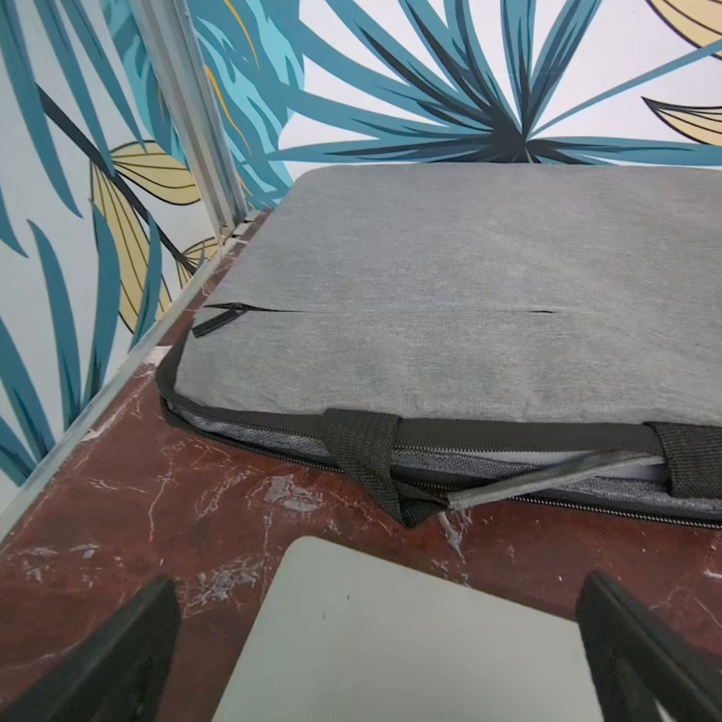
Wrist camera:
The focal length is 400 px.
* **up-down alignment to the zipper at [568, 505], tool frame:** 0.06 m down
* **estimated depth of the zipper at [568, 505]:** 0.19 m
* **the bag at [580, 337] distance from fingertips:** 0.16 m
